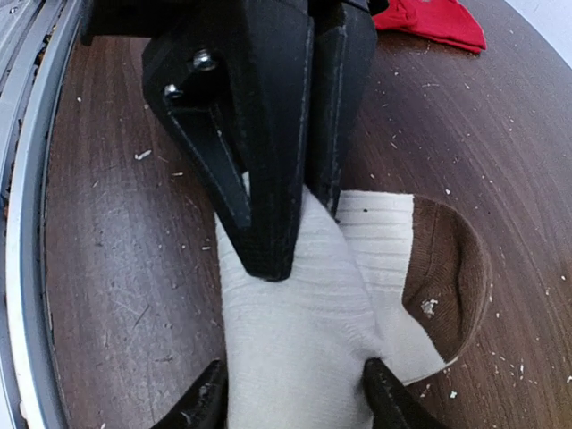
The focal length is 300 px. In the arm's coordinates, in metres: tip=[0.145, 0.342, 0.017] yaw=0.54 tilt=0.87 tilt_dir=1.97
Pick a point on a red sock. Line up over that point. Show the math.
Red sock: at (429, 20)
Where the gripper would land: (295, 375)
Offset right in the picture ~ 0.131 m
Offset up in the picture ~ 0.263 m
Picture right, in the arm's axes = (cos(yaw), sin(yaw)) = (cos(0.54), sin(0.54)) = (0.858, 0.514)
Picture up, in the arm's axes = (-sin(yaw), cos(yaw)) = (-0.514, 0.858)
Move = offset right * picture right + offset up * picture up = 0.131 * (0.858, 0.514) + 0.263 * (-0.514, 0.858) = (-0.023, 0.293) m
New position = tip + move = (0.145, 0.342) + (-0.023, 0.293) = (0.122, 0.635) m
Length of the move = sqrt((-0.023)**2 + 0.293**2) = 0.294 m
Lined up already (within 0.02 m)? 0.294 >= 0.02, so no
